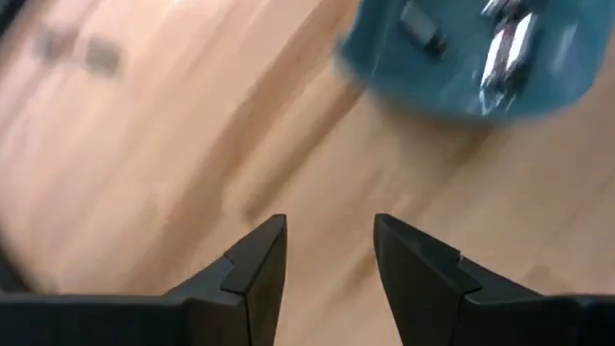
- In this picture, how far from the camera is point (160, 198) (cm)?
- It's about 31.7 cm away.
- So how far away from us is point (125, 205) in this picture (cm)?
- About 32.7 cm from the camera.
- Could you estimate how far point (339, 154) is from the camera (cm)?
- Its depth is about 27.4 cm.
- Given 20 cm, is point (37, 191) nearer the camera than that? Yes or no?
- No
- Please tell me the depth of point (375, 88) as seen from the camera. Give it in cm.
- It's 26.9 cm away.
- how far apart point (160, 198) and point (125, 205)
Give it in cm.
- Best guess: 4.3 cm.
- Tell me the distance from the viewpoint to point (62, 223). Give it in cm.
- About 34.6 cm.
